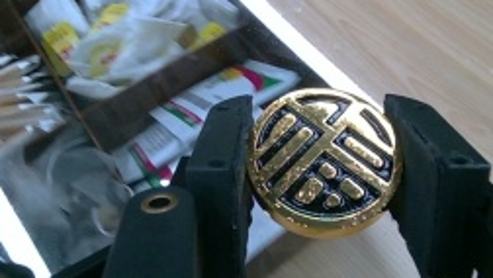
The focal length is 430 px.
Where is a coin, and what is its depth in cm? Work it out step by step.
Position in the image: (323, 151)
Opposite edges: (323, 89), (323, 237)
Span in pixels = 237 − 89 = 148 px
Physical span ≈ 3.2 cm
Distance from the camera = focal length × physical span ÷ span in pixels = 430 × 3.2 ÷ 148 = 9.3 cm
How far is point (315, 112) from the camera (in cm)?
9.4
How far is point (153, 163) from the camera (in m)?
0.227
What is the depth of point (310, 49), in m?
0.337
